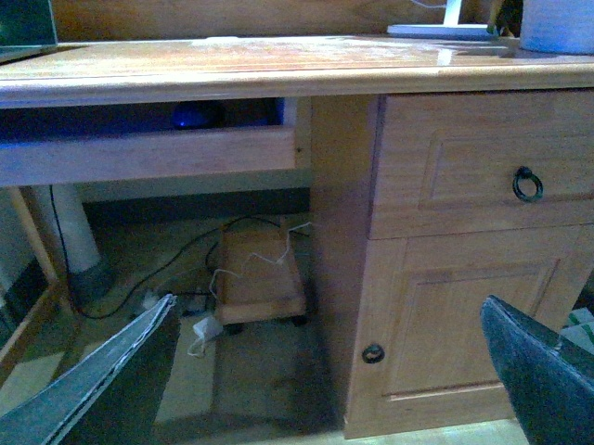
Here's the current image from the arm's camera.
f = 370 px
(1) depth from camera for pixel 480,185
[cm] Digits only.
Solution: 49.6
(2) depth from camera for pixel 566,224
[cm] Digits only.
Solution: 55.4
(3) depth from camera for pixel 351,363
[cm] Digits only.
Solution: 68.4
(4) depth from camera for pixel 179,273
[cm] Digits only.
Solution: 131.7
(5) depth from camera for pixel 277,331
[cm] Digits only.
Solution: 106.5
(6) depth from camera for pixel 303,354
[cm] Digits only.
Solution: 99.1
